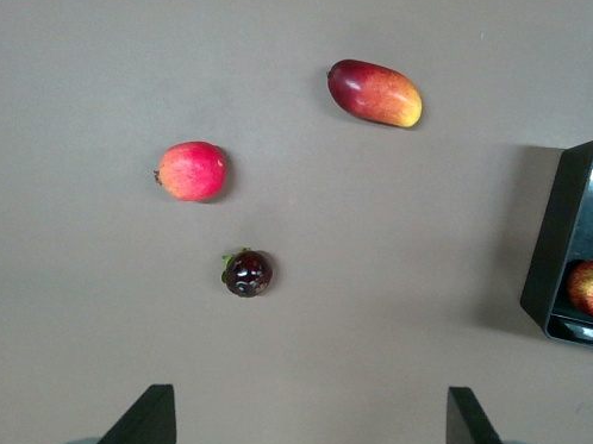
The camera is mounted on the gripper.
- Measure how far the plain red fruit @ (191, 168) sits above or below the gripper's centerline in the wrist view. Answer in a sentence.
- The gripper-frame vertical offset from the gripper line to the plain red fruit @ (191, 168) comes out to 10.8 cm up.
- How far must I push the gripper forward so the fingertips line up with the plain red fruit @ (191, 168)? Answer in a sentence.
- Counting only the direction the gripper points, the plain red fruit @ (191, 168) is ahead of the jaw tips by 38.8 cm.
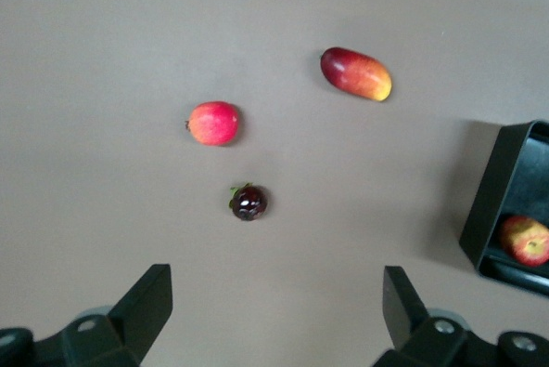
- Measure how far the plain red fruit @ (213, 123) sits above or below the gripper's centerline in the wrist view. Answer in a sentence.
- The gripper-frame vertical offset from the gripper line to the plain red fruit @ (213, 123) comes out to 6.6 cm up.
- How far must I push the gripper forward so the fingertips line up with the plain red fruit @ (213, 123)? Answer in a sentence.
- Counting only the direction the gripper points, the plain red fruit @ (213, 123) is ahead of the jaw tips by 40.7 cm.
